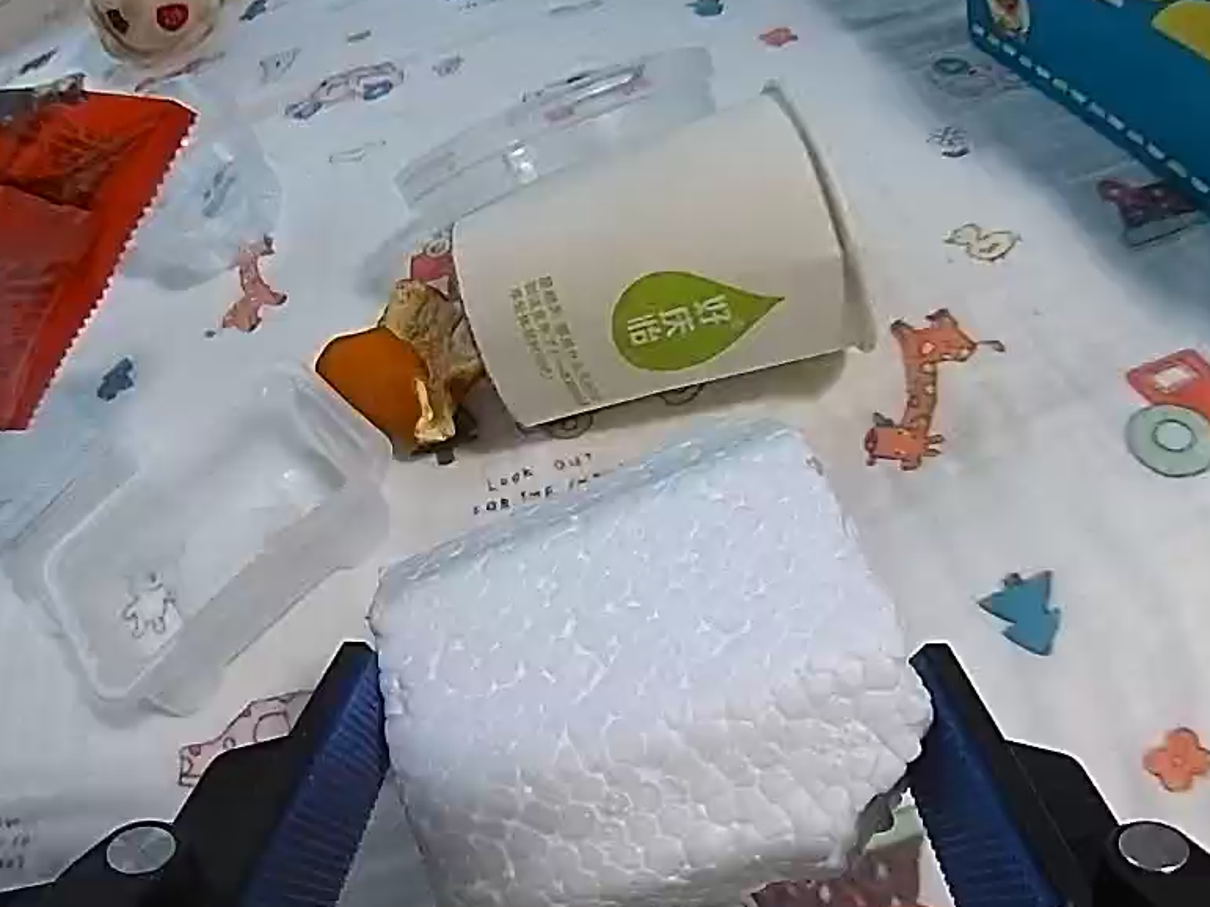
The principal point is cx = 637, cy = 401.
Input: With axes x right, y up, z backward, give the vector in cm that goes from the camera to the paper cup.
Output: (0.4, 2.6, -19.7)
